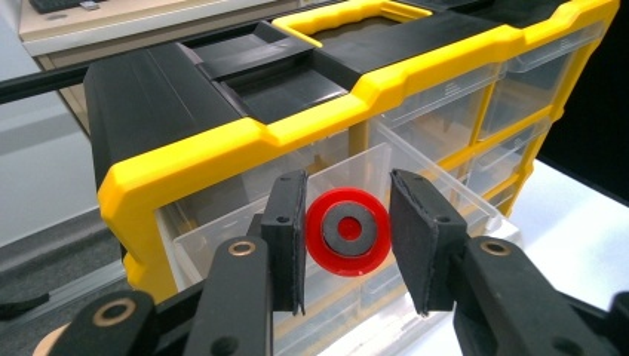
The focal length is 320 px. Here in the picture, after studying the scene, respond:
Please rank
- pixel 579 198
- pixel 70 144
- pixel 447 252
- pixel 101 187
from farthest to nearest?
pixel 70 144 → pixel 579 198 → pixel 101 187 → pixel 447 252

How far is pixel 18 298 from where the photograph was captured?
1164 millimetres

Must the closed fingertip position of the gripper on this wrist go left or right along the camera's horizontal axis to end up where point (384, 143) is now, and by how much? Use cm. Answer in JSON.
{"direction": "right", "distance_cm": 2.7}

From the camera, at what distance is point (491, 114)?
0.882ft

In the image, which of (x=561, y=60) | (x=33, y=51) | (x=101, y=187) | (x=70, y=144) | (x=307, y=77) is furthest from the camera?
(x=70, y=144)

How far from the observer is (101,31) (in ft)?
3.410

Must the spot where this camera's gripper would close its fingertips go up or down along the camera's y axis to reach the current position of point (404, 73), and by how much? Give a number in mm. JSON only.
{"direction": "up", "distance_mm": 65}

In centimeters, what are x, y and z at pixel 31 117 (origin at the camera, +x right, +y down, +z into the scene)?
(-96.1, -20.5, 108.5)

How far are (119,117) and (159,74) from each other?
0.161ft

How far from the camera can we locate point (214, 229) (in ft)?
0.454

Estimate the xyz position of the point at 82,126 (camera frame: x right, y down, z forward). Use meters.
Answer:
(-0.843, -0.187, 1.158)

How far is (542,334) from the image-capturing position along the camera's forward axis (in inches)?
1.87

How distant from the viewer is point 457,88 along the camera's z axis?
0.677ft

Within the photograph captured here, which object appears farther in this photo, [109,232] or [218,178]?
[109,232]

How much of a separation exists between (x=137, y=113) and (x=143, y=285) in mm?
84

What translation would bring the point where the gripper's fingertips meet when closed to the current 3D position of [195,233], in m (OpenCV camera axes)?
(-0.060, 0.016, 0.021)

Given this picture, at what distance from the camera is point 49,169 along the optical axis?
119.3 centimetres

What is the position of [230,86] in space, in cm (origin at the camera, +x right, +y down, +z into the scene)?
(-5.0, -5.5, 19.2)

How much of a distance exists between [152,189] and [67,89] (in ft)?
4.109

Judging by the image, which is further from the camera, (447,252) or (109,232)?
(109,232)

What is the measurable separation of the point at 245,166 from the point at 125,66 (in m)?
0.133

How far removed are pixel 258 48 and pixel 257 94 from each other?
0.176ft

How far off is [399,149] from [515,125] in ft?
0.676

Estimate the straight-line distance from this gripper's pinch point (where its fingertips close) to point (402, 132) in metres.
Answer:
0.121

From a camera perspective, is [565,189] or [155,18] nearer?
[565,189]

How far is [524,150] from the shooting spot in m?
0.366

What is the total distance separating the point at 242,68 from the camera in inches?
7.67
